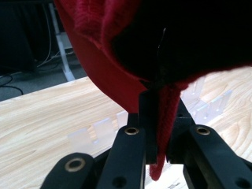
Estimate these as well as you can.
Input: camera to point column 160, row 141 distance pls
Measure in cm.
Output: 8 cm.
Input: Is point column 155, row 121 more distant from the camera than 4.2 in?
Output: no
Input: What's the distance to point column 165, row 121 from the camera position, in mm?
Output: It's roughly 75 mm from the lens.
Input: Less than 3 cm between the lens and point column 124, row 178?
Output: no
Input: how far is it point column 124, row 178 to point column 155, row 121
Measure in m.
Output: roughly 0.04 m
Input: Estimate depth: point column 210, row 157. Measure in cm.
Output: Roughly 6 cm.
